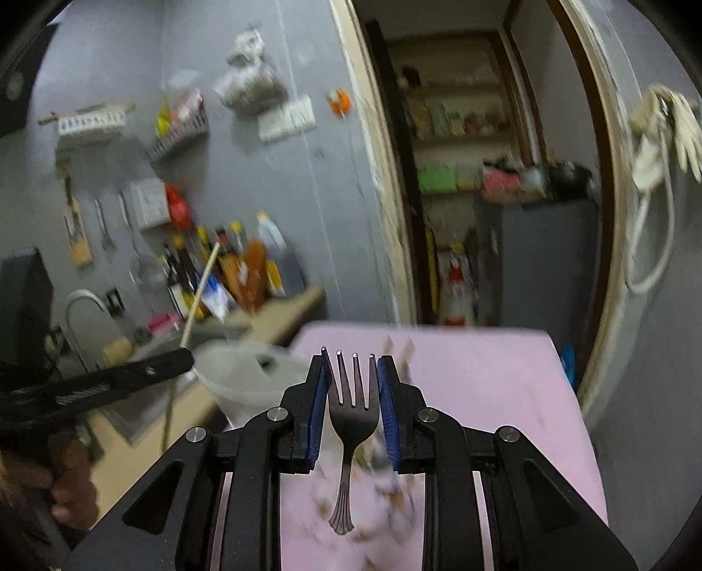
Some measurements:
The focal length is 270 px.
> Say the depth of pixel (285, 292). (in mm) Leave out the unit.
720
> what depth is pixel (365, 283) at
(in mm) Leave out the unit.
750
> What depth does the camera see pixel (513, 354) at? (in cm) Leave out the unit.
35.6
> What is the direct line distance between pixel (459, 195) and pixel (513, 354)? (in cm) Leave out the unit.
160.6
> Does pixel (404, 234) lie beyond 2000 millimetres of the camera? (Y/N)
N
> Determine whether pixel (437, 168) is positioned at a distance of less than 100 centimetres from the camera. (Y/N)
N
